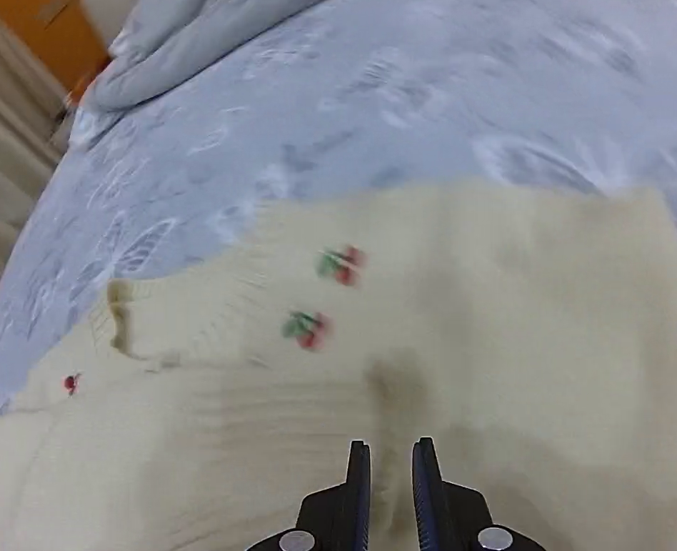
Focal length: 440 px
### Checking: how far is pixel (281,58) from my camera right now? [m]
0.483 m

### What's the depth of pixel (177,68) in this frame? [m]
0.642 m

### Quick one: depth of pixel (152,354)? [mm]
246 mm

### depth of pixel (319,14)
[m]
0.544 m

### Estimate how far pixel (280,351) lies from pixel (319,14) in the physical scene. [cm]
53.0 cm

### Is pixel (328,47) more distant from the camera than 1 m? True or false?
False

